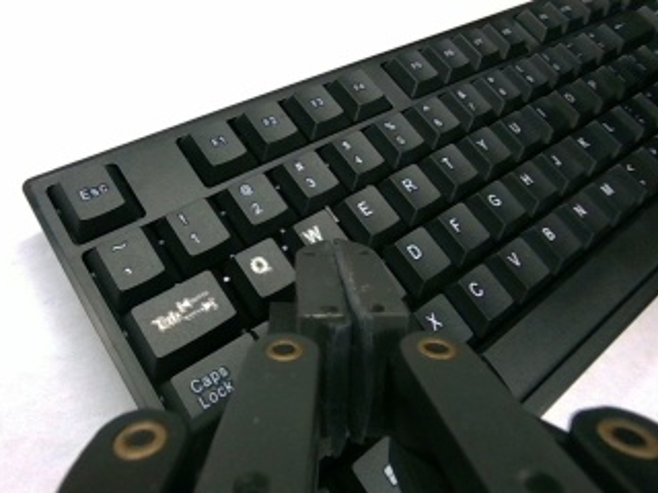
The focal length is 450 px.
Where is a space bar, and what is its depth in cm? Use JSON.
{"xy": [547, 333], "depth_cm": 13.0}
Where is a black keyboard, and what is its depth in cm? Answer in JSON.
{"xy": [506, 150], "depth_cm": 15.7}
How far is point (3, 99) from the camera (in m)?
0.151
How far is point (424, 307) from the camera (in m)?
0.123
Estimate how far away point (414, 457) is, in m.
0.065
